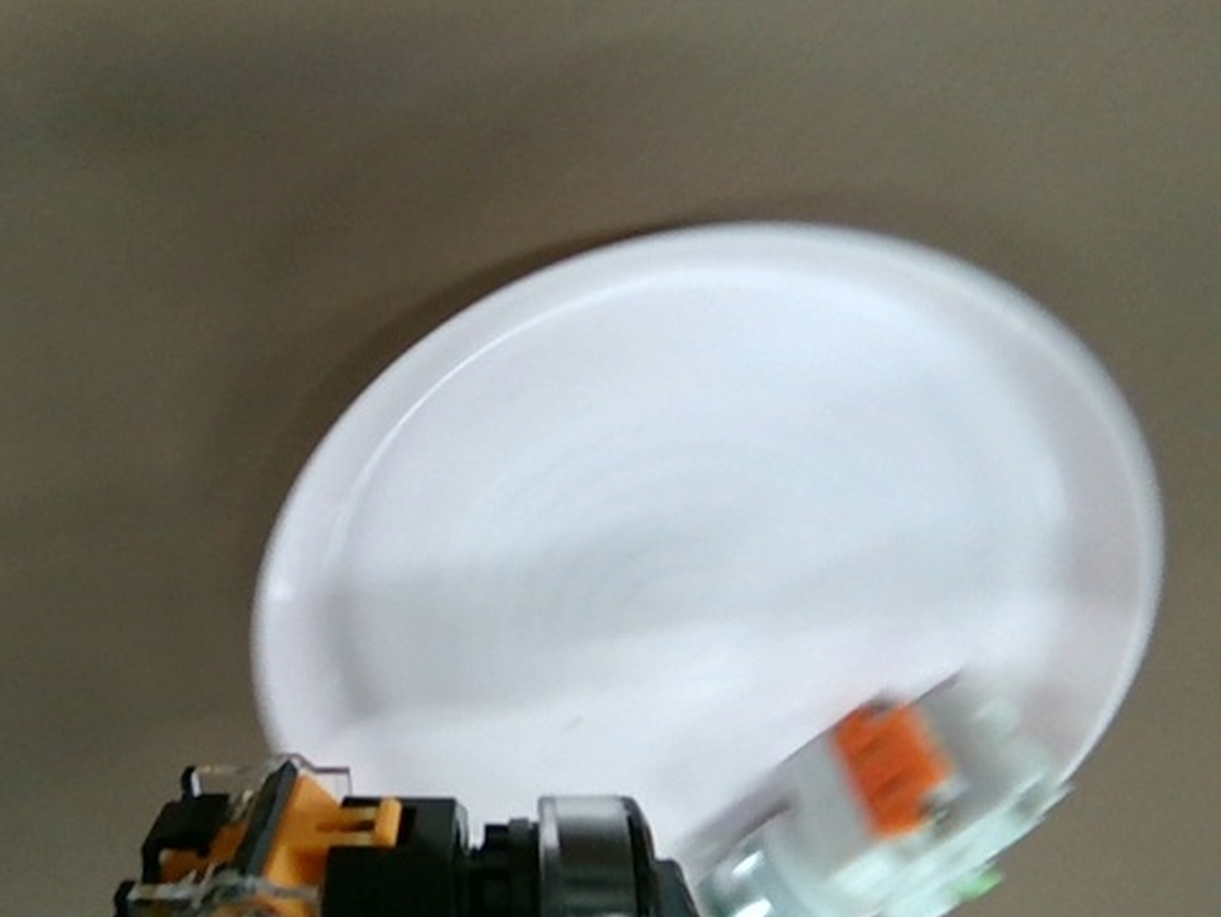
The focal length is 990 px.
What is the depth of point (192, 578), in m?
0.218
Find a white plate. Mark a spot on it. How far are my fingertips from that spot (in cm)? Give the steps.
Where the fingertips would meet: pixel (410, 900), depth ~ 16.4 cm
White plate: pixel (716, 486), depth ~ 20.6 cm
Forward = object depth - fingertip depth = 20.6 - 16.4 = 4.2 cm
Right of the fingertips ~ 6.1 cm
Down from the fingertips ~ -7.1 cm
Total distance = sqrt(forward**2 + right**2 + down**2) = sqrt(4.2**2 + 6.1**2 + (-7.1)**2) = 10.3 cm
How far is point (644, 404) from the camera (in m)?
0.196
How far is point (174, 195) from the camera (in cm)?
17.9
